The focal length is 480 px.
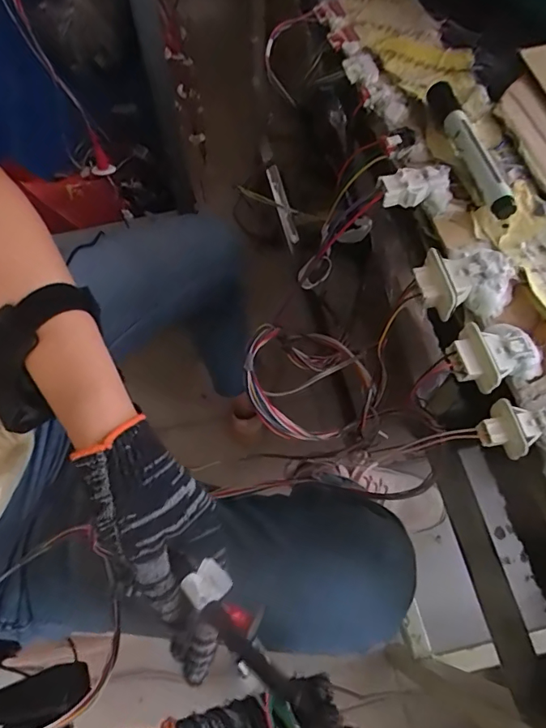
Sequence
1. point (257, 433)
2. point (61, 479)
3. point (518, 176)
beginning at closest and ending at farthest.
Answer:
1. point (518, 176)
2. point (61, 479)
3. point (257, 433)

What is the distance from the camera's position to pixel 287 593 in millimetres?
336

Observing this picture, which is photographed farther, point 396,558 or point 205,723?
point 396,558

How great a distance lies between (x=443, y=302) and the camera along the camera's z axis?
29.9 cm

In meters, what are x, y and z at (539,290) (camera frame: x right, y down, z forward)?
(0.171, -0.047, 0.309)

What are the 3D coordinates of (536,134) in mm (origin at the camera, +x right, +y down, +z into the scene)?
(220, -191, 403)

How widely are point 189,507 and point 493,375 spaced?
0.192m

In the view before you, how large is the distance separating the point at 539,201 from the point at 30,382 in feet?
1.230

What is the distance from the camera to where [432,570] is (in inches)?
39.82

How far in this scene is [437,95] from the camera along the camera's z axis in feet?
1.276

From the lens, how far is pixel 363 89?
0.415 metres

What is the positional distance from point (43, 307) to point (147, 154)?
1276 millimetres

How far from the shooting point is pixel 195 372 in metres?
1.017

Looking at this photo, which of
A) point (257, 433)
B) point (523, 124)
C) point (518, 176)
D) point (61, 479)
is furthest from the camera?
point (257, 433)

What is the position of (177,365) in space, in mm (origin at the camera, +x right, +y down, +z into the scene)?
(-203, 3, 1020)

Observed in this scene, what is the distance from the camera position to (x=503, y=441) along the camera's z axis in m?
0.266

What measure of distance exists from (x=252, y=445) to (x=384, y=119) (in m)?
0.776

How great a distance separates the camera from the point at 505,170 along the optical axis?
35.7 centimetres

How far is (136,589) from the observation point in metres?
0.305

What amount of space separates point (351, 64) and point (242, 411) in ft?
2.338

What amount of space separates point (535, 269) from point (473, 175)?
86mm

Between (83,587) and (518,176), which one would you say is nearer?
(518,176)

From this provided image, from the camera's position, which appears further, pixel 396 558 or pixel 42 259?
pixel 396 558
